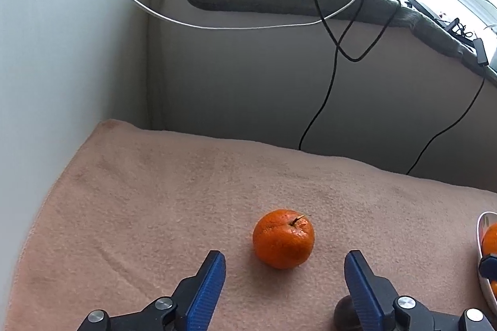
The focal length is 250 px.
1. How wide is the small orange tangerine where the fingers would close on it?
4.0 cm
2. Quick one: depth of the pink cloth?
17.2 cm
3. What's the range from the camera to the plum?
13.4 cm
